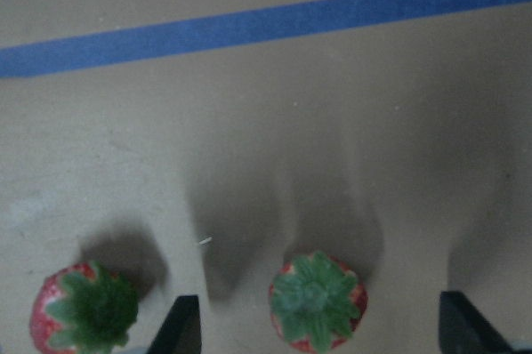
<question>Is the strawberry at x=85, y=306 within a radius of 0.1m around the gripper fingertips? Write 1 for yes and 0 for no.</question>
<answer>1</answer>
